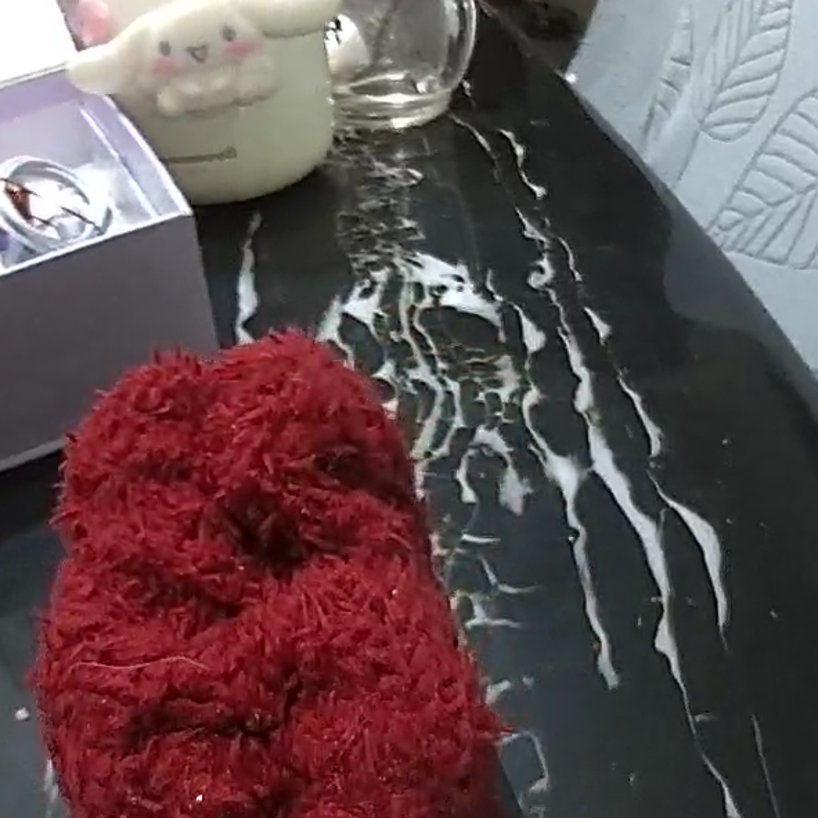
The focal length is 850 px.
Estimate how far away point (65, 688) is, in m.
0.083
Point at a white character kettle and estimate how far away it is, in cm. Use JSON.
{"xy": [204, 6], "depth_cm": 25.6}
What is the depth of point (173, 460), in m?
0.103
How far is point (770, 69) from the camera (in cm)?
35.6
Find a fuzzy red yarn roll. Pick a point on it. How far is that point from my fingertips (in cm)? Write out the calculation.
Where the fingertips would meet: at (313, 764), depth ~ 12.9 cm
Fuzzy red yarn roll: at (266, 719), depth ~ 7.8 cm
Ahead = object depth - fingertip depth = 7.8 - 12.9 = -5.1 cm
Right of the fingertips ~ -0.5 cm
Down from the fingertips ~ -1.9 cm
Straight-line distance = sqrt(ahead**2 + right**2 + down**2) = sqrt((-5.1)**2 + (-0.5)**2 + (-1.9)**2) = 5.5 cm
